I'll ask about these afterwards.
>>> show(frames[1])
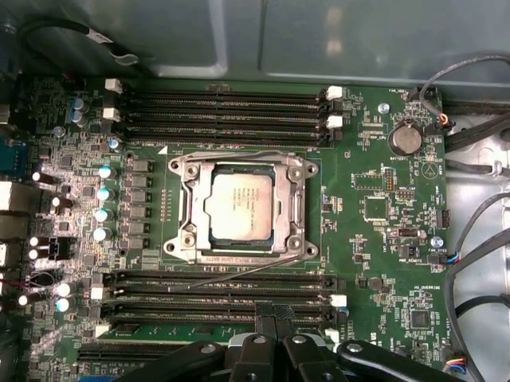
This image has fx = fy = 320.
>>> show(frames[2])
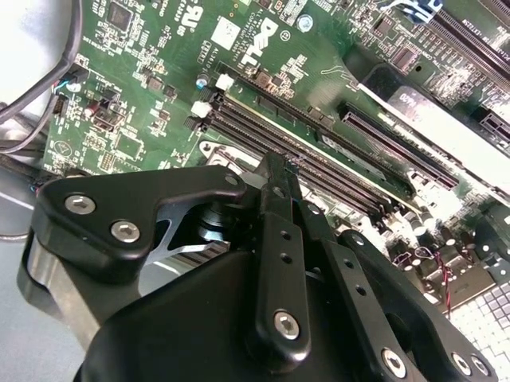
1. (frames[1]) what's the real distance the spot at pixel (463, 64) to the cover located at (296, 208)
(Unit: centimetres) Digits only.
13.5
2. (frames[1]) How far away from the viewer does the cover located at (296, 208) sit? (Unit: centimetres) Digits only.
21.0
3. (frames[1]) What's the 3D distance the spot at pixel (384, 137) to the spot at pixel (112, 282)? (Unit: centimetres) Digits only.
20.7
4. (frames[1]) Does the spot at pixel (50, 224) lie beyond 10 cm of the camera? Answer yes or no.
yes
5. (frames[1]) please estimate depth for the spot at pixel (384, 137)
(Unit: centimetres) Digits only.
22.4
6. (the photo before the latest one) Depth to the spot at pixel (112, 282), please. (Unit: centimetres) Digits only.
19.5
